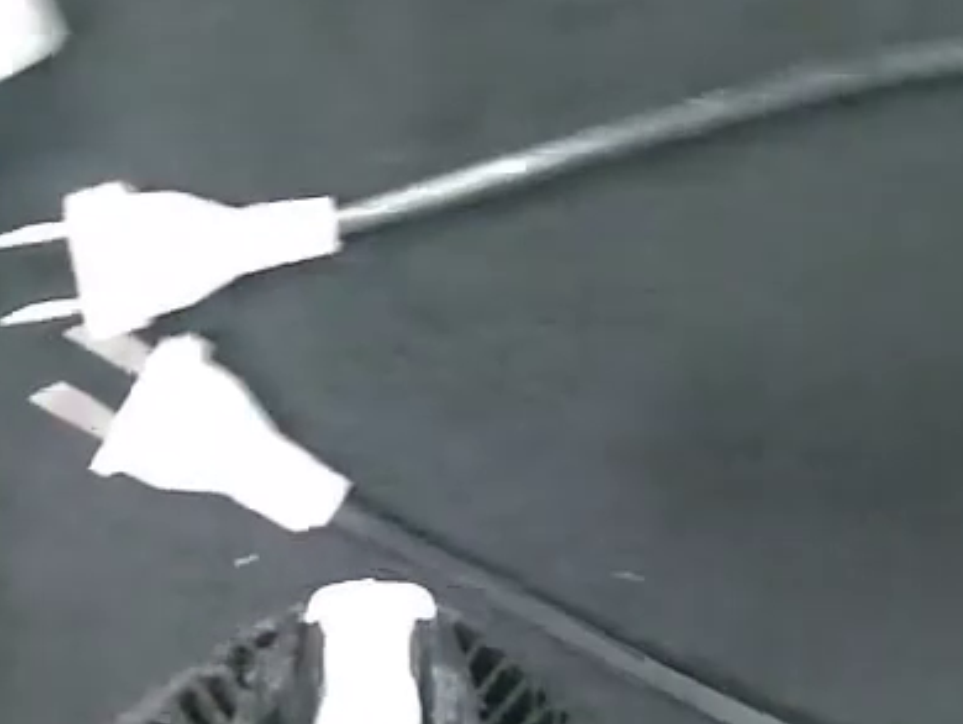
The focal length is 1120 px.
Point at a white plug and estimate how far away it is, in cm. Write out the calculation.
Location: (154, 250)
Edges: (145, 193), (184, 307)
Apparent span = √((184 - 145)² + (307 - 193)²) = 120 px
Physical span ≈ 2.0 cm
Depth = focal length · physical span / apparent span = 1120 · 2.0 / 120 = 18.7 cm
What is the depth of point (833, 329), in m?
0.190
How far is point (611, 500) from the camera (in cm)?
19.9
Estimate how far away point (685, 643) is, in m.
0.203
